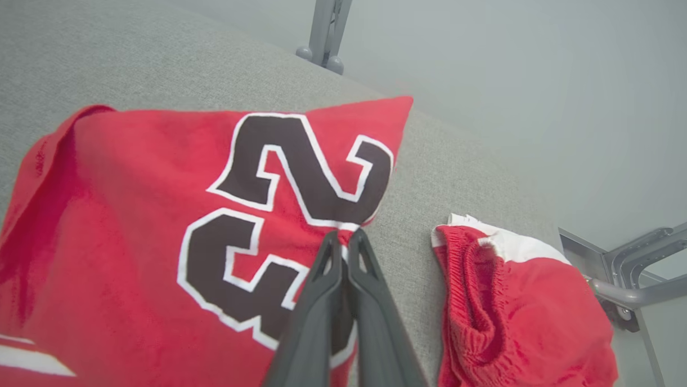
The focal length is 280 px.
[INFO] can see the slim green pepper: No.
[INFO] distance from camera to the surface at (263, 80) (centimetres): 31.7
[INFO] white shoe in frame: No.
